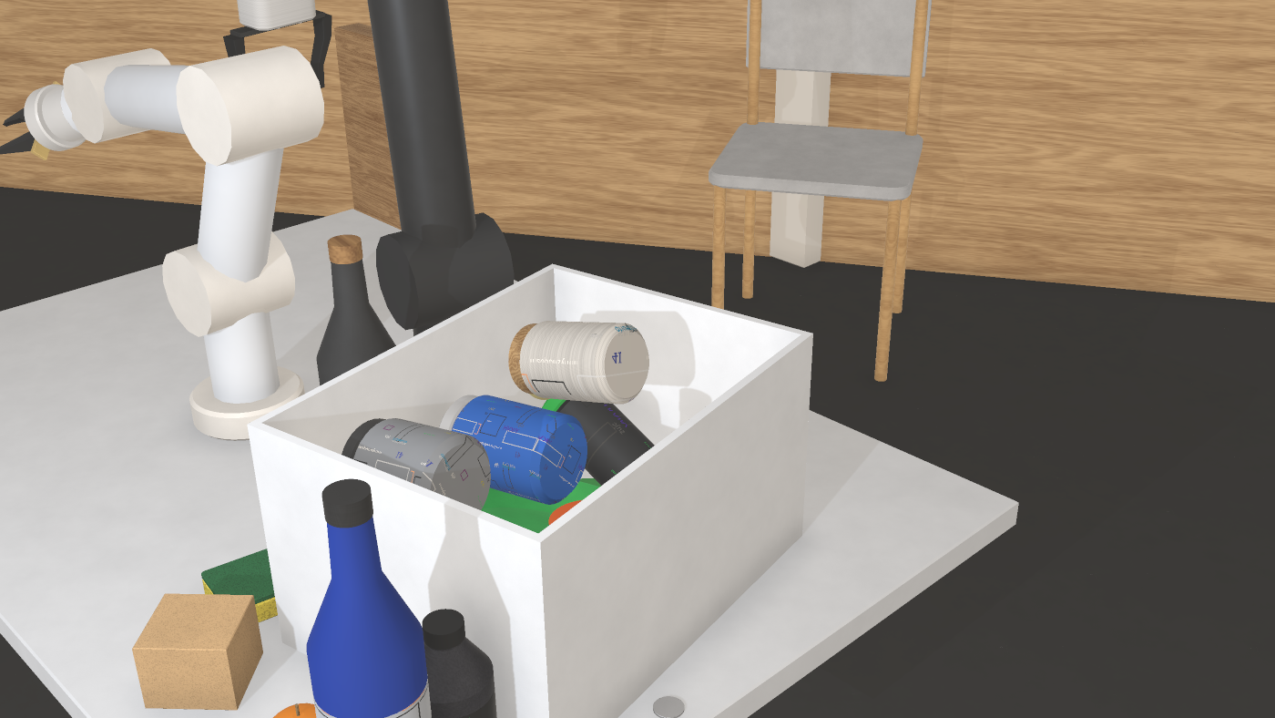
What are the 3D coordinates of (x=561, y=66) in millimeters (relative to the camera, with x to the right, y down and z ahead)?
(-205, -789, 3608)

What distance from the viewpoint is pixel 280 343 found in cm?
171.3

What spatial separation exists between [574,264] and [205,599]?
2.58m

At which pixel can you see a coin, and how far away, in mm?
[668, 707], 1091 mm

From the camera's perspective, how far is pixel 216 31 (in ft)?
12.58

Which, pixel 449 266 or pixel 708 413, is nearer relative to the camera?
pixel 708 413

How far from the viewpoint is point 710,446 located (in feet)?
3.61

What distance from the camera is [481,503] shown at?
1077 millimetres

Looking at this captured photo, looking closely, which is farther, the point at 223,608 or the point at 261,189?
the point at 261,189

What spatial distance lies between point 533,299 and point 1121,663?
1.31 m

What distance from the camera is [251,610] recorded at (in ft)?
3.70

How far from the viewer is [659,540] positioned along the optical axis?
1067 millimetres

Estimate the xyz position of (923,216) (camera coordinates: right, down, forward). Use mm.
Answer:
(756, -376, 3527)

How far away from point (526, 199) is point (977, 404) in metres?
1.49

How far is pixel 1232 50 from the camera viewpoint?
10.345 ft

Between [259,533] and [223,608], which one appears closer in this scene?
[223,608]

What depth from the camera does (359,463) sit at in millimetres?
1018

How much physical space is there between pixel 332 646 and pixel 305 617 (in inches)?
11.81
